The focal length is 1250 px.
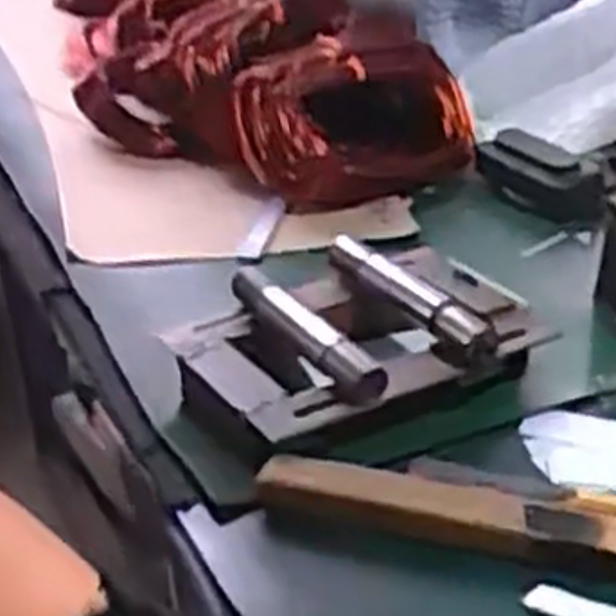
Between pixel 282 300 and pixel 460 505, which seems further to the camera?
pixel 282 300

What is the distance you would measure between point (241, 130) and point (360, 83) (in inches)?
3.92

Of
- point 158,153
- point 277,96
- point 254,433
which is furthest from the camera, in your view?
point 158,153

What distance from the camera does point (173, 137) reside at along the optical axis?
3.437 feet

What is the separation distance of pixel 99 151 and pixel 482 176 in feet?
1.044

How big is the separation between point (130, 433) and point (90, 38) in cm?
59.0

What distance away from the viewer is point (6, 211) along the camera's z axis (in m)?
1.018

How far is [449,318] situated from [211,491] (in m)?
0.166

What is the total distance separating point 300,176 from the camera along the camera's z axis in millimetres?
973

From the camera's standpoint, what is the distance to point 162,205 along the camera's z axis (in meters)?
1.011

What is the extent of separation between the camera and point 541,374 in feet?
2.411

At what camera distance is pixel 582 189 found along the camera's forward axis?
931 millimetres

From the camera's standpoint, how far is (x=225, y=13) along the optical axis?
1070 millimetres

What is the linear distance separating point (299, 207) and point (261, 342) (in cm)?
23.9

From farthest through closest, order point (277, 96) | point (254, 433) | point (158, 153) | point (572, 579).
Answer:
point (158, 153)
point (277, 96)
point (254, 433)
point (572, 579)

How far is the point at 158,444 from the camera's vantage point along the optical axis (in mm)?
697

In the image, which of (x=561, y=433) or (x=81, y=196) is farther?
(x=81, y=196)

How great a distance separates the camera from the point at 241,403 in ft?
2.228

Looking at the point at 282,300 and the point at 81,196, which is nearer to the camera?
the point at 282,300

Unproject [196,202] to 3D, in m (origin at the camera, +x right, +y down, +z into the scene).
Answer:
(-0.085, -0.081, 0.997)

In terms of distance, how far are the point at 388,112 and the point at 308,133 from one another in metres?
0.101

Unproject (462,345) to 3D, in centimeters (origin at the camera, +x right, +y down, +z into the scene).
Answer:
(8.6, 2.1, 70.1)

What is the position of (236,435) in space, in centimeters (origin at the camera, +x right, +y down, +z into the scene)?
(-3.9, 6.8, 67.6)
